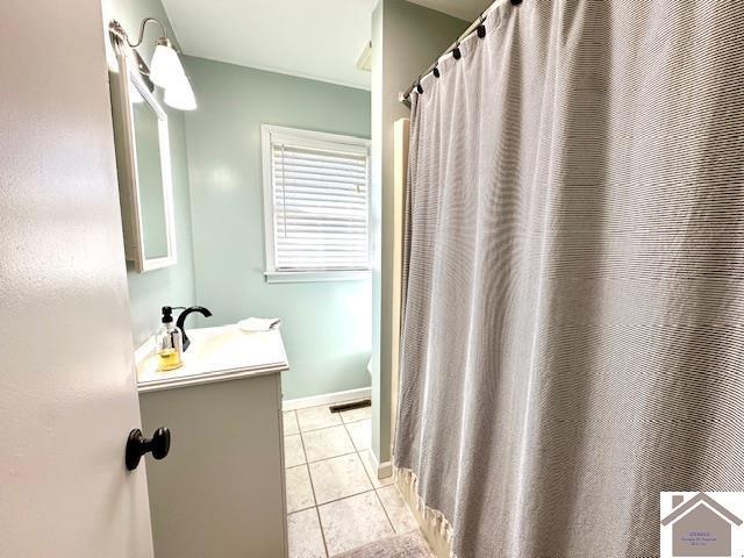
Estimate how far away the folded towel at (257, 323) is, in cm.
155.9
